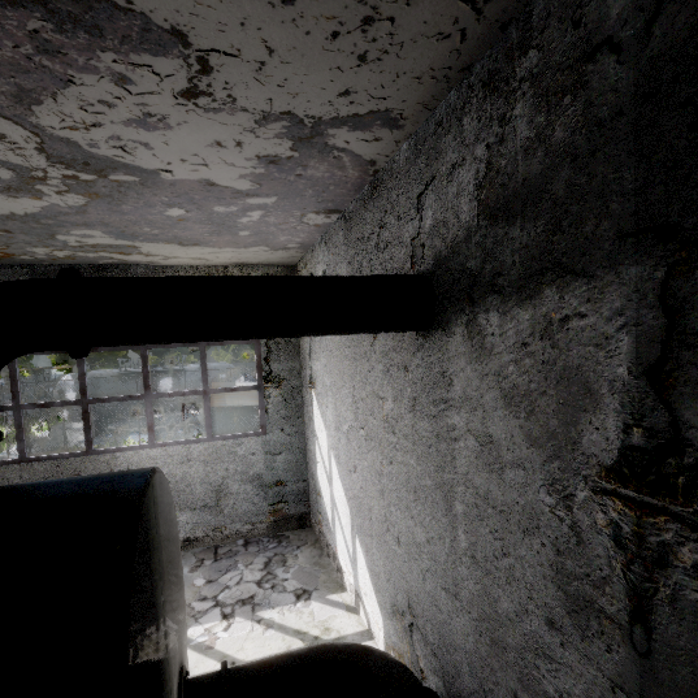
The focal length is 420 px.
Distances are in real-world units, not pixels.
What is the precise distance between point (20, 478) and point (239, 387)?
507 cm

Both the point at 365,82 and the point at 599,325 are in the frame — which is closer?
the point at 599,325

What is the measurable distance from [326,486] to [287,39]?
7832 millimetres

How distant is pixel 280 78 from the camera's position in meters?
3.43

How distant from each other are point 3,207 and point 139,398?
5.00m

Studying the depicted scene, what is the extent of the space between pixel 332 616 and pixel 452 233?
6753 millimetres

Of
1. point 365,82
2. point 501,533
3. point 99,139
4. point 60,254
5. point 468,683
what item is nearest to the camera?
point 501,533

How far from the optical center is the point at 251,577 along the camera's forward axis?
27.2 feet

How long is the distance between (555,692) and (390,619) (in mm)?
3374

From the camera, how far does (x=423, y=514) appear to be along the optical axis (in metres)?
4.63

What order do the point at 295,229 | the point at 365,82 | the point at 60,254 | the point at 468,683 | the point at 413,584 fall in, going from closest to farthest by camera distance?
the point at 365,82 < the point at 468,683 < the point at 413,584 < the point at 295,229 < the point at 60,254

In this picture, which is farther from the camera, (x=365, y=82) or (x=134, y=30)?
(x=365, y=82)

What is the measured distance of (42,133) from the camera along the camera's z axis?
396cm

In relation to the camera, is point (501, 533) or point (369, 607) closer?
point (501, 533)

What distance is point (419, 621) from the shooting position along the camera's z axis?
4.85 metres

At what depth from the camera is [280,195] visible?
233 inches

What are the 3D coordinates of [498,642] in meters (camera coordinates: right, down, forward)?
(1.27, 2.51, 3.41)

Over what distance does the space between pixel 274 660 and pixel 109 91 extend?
5.82 m

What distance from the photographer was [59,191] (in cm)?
531

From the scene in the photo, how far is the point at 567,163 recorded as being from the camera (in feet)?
8.57

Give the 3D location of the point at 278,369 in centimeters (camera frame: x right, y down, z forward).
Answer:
(-181, 57, 1060)

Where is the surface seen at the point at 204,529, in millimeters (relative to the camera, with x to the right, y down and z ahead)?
(-3578, 4503, 9975)

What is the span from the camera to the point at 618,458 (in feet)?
7.65
